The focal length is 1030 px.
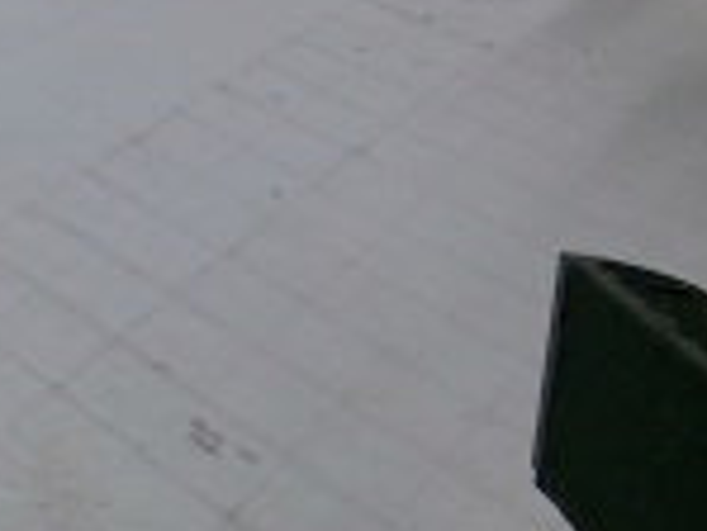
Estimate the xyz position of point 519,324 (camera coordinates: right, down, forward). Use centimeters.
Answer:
(3.7, 1.4, 25.4)

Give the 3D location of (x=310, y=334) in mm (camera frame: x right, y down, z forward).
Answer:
(-11, 16, 238)

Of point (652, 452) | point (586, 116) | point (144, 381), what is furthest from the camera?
point (586, 116)

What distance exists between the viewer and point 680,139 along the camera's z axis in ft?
1.071

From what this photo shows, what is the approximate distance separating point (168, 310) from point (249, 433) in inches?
1.54

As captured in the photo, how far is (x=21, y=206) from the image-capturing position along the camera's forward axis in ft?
0.826

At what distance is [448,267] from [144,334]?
0.079m

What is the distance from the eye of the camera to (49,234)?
0.247 meters

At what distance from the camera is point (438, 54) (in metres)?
0.343

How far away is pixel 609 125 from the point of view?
326mm

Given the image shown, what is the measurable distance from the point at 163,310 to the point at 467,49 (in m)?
0.159

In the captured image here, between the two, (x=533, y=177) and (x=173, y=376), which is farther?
(x=533, y=177)

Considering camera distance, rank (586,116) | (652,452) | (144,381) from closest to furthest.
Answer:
(652,452), (144,381), (586,116)

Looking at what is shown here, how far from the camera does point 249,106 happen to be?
0.992ft

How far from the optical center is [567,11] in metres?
0.378

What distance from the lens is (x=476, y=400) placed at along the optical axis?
0.233 m

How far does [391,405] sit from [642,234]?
3.86 inches

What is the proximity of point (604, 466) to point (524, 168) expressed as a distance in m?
0.210

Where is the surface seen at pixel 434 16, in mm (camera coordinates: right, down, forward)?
(25, -84, 360)

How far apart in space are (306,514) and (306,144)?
0.122 metres

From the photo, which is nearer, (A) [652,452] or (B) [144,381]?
(A) [652,452]

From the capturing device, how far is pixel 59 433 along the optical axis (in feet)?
0.665

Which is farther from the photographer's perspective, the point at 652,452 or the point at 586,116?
the point at 586,116
